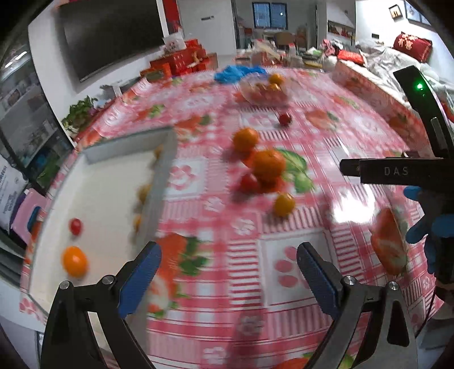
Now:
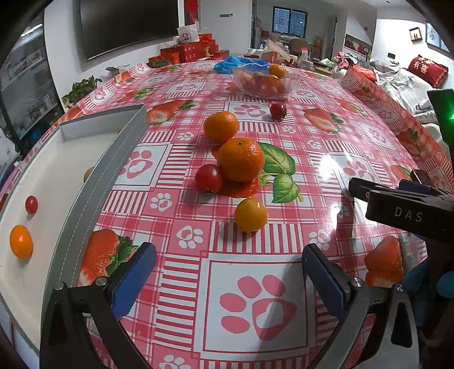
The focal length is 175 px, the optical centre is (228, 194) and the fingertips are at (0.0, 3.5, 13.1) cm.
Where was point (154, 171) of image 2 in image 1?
[198, 182]
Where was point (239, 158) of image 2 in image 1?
[269, 166]
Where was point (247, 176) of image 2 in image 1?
[274, 177]
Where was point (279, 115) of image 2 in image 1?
[286, 122]
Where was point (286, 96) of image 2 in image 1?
[288, 102]
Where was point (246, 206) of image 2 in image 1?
[279, 199]
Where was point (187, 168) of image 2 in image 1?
[226, 176]
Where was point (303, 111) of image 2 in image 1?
[304, 114]
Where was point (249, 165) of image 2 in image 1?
[276, 169]
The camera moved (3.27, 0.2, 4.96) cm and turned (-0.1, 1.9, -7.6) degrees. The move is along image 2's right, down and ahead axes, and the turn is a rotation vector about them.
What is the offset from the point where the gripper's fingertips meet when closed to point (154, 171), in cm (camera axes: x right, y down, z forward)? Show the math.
Match in image 1: (198, 182)
Lens distortion: too large to triangulate
Depth by eye: about 16.2 cm
Right of the camera: about -7.4 cm
Down from the camera: about -2.2 cm
Offset = (right, down, depth) - fingertips = (-7.4, -2.2, 16.2) - (0.0, 3.5, 13.1) = (-7.4, -5.7, 3.1) cm
Between the fingers? no
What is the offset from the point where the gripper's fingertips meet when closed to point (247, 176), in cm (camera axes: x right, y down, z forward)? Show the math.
Match in image 1: (274, 177)
Lens distortion: too large to triangulate
Depth by eye: about 13.8 cm
Right of the camera = (x - centre x) * depth / focal length = (247 - 228) * 13.8 / 175 = 1.5 cm
Down from the camera = (y - centre y) * depth / focal length = (176 - 194) * 13.8 / 175 = -1.4 cm
Offset = (right, down, depth) - fingertips = (1.5, -1.4, 13.8) - (0.0, 3.5, 13.1) = (1.5, -4.9, 0.7) cm
Between the fingers? no
